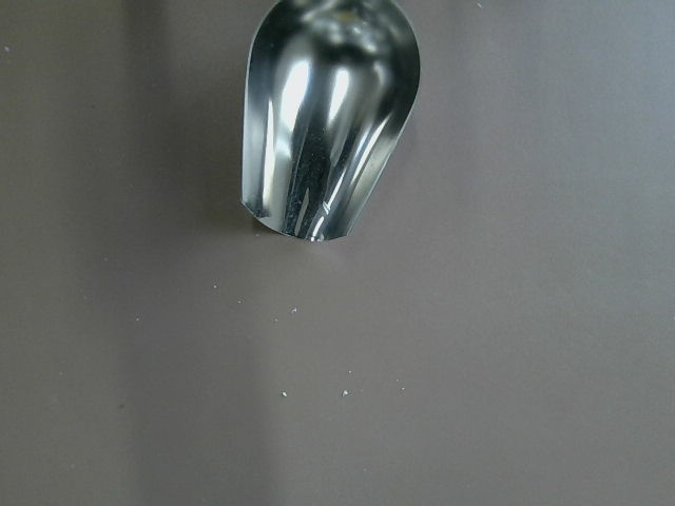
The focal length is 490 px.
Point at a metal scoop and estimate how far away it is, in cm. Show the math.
Location: (333, 76)
Edges: (245, 113), (404, 124)
Apparent size = √((404 - 245)² + (124 - 113)²) = 159 px
Real size ≈ 9.2 cm
Depth = focal length × real size / apparent size = 490 × 9.2 / 159 = 28.4 cm
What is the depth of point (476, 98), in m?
0.312
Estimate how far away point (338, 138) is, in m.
0.298
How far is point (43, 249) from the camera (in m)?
0.313
